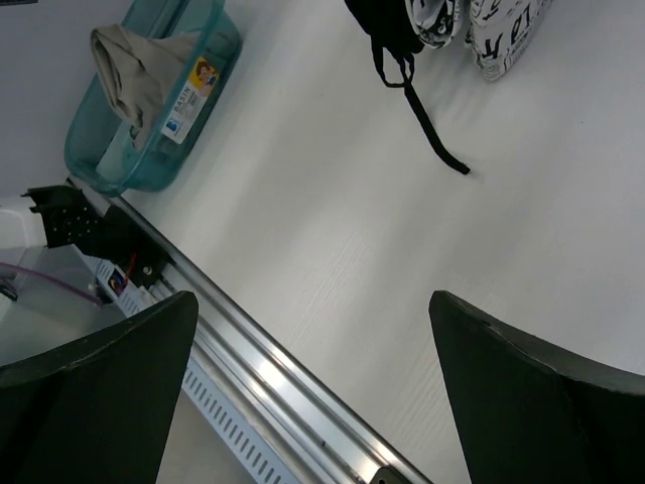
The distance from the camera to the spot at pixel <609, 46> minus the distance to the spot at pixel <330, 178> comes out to -12.1 cm.
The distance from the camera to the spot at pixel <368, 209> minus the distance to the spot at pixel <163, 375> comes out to 32.5 cm.
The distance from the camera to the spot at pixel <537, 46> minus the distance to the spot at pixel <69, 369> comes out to 31.2 cm.
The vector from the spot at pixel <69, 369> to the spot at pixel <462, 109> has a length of 42.5 cm.
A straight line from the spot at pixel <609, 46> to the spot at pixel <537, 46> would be 6.0 cm long.
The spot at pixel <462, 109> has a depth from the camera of 41.4 cm.
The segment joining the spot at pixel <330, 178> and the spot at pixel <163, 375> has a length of 38.4 cm.
